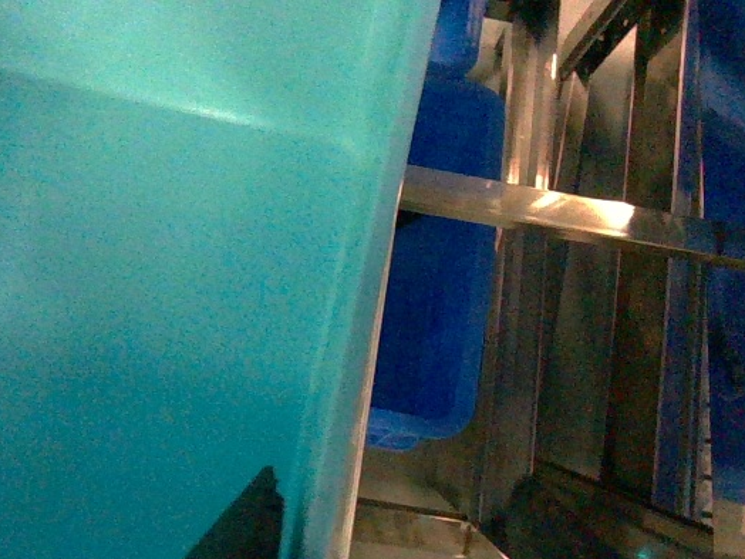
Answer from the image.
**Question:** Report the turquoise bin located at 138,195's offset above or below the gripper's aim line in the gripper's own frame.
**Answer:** up by 0.023 m

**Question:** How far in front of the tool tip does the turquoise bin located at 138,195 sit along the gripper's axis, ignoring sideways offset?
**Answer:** 0.104 m

